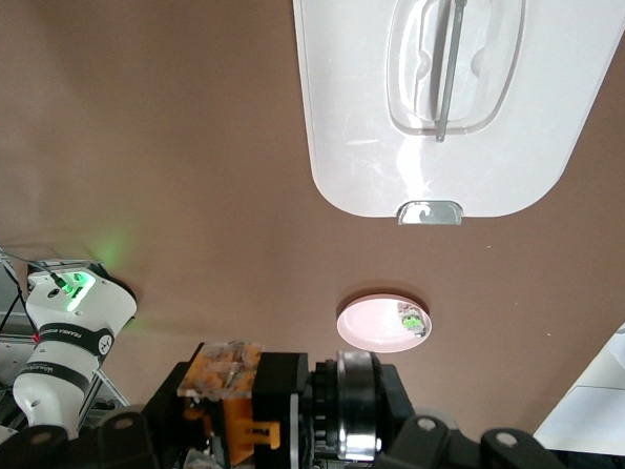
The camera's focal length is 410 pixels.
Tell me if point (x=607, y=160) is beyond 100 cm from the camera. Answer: no
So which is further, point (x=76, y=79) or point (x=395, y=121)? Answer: point (x=76, y=79)
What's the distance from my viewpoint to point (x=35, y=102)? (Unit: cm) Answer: approximately 55.3 cm
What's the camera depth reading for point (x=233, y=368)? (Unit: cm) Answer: approximately 13.3 cm
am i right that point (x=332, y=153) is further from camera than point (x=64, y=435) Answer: yes
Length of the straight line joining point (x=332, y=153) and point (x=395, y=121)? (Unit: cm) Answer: approximately 6.5 cm
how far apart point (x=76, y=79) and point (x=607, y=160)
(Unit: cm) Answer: approximately 69.9 cm
